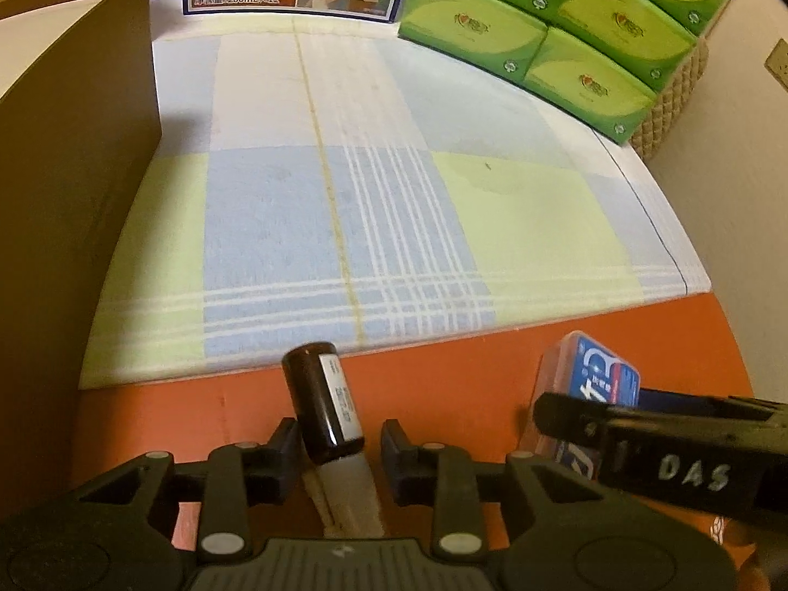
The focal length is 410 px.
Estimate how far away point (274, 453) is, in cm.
10.9
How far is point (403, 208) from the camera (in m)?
0.230
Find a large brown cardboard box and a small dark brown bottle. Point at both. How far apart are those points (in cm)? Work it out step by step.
Large brown cardboard box: at (26, 245), depth: about 10.3 cm
Small dark brown bottle: at (324, 406), depth: about 14.7 cm
Difference in the image plane: about 11.3 cm
Depth difference = 14.7 - 10.3 = 4.4 cm
Total distance = sqrt(difference in the image plane^2 + depth difference^2) = sqrt(11.3^2 + 4.4^2) = 12.1 cm
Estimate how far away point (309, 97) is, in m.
0.261
